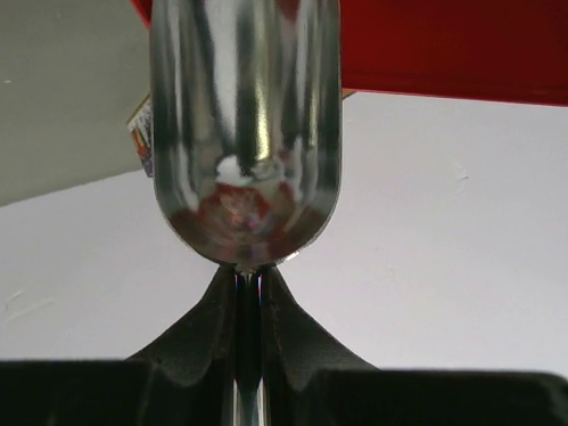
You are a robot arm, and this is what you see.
With the spot at 6,148 set to zero depth, the spot at 468,240 sits at 14.5 centimetres.
For the spot at 268,206 versus the spot at 33,54, the deeper object is the spot at 33,54.
The spot at 6,148 lies at a distance from the spot at 335,295 of about 46.5 centimetres.
The 3D distance between the spot at 361,166 and the spot at 293,175 comes to 45.8 centimetres.
